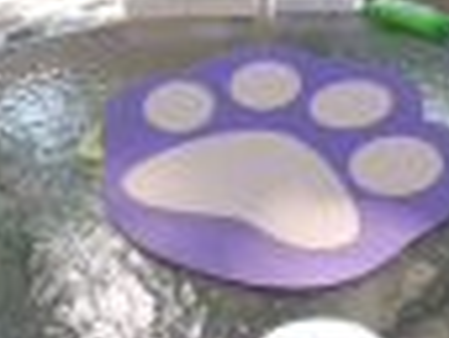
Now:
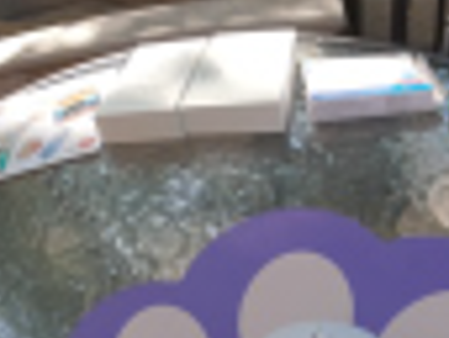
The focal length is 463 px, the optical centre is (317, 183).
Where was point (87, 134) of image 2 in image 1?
[111, 15]
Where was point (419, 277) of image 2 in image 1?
[341, 75]
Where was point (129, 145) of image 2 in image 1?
[145, 19]
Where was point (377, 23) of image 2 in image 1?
hidden
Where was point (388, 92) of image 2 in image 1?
out of view
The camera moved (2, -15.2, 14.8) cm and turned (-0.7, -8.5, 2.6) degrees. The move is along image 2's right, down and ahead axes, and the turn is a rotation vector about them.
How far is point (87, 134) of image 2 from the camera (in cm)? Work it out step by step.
Same point in image 1: (111, 15)
Lens distortion: too large to triangulate
Estimated depth ≈ 36.4 cm
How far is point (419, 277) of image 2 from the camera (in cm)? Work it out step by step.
Same point in image 1: (341, 75)
Lens distortion: small
Corrected for the turn = (341, 75) rotated by (0.7, 8.5, -2.6) degrees = (406, 64)
Shift in y = 64 - 277 = -213 px
Pixels from centre = 64 - 183 = -119 px
Depth = (focal length × move down - pixels from centre × move ahead) / shift = (463 × (-15.2) - (-119) × 14.8) / (-213) = (-7037.6 - (-1761.2)) / (-213) = -5276.4 / (-213) = 24.8 cm
